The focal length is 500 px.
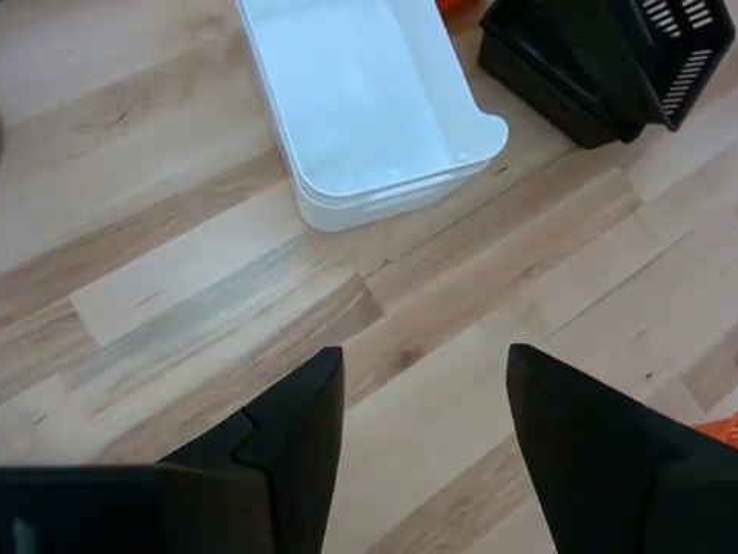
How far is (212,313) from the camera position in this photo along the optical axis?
1.206ft

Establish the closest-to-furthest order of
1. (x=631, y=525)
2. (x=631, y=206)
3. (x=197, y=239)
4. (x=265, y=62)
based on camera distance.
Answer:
(x=631, y=525)
(x=265, y=62)
(x=197, y=239)
(x=631, y=206)

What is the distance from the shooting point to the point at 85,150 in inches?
14.72

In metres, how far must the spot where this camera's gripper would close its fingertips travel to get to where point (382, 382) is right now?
0.278

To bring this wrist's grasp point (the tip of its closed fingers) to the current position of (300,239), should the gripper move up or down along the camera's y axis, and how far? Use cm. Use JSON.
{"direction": "up", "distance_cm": 4.9}

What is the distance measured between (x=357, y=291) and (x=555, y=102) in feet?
0.745

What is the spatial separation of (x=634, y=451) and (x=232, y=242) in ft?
1.149

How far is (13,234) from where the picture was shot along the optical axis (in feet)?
1.161

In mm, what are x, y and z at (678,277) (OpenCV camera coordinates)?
(283, 1, 445)

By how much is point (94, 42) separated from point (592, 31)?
37.6 cm

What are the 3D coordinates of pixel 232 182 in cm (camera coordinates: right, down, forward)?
(-10.5, -7.3, 38.9)

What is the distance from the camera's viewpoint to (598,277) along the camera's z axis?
43.0 cm

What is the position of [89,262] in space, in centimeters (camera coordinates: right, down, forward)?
(-20.0, -1.0, 35.9)

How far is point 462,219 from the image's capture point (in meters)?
0.418

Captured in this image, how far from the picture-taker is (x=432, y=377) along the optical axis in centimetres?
38.8

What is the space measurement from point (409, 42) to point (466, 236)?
0.552ft

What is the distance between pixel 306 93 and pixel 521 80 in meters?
0.178

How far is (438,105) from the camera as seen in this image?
398 mm

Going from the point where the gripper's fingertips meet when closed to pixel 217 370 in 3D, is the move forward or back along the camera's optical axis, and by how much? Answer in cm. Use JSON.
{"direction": "forward", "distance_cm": 25.2}

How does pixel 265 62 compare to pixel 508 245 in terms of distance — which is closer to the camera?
pixel 265 62

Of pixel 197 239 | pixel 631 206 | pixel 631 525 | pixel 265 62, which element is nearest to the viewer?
pixel 631 525

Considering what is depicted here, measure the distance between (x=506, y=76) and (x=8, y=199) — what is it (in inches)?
15.59

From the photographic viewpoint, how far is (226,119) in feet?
1.305

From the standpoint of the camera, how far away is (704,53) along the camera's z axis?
398mm

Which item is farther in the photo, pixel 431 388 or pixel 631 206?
pixel 631 206

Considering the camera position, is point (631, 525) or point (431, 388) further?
point (431, 388)

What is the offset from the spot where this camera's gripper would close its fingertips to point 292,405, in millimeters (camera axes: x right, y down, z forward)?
(-24, -1, -34)
